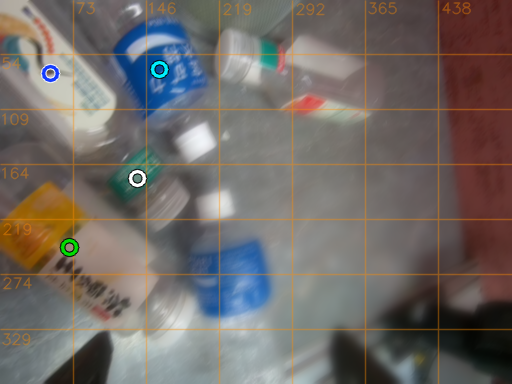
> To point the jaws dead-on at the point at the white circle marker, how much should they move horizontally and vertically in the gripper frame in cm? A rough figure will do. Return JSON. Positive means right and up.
{"right_cm": -5, "up_cm": 3}
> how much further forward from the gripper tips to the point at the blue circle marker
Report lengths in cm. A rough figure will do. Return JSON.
{"estimate_cm": 9}
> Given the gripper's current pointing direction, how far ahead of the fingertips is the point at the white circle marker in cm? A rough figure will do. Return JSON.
{"estimate_cm": 9}
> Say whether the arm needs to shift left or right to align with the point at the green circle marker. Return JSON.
{"estimate": "left"}
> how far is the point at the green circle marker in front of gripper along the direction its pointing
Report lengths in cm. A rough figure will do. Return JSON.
{"estimate_cm": 5}
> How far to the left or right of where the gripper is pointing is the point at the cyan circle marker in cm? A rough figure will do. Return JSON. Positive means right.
{"right_cm": -4}
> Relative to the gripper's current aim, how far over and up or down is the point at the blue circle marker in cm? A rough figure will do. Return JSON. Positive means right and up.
{"right_cm": -9, "up_cm": 9}
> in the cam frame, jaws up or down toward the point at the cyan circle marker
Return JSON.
{"estimate": "up"}
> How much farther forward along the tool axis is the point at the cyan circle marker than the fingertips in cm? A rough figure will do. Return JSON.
{"estimate_cm": 12}
